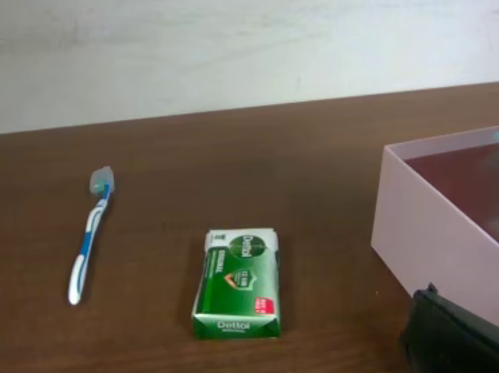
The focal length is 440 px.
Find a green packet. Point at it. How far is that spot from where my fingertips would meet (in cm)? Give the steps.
Where the fingertips would meet: pixel (196, 318), depth ≈ 9.5 cm
Green packet: pixel (236, 305), depth ≈ 28.1 cm
Ahead = object depth - fingertip depth = 28.1 - 9.5 = 18.6 cm
Right of the fingertips ≈ 2.4 cm
Down from the fingertips ≈ 5.7 cm
Total distance = √(ahead² + right² + down²) = √(18.6² + 2.4² + 5.7²) = 19.6 cm
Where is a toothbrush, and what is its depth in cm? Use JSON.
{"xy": [102, 182], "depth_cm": 46.4}
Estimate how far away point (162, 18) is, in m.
0.561
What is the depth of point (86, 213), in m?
0.435
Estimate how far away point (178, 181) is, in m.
0.471
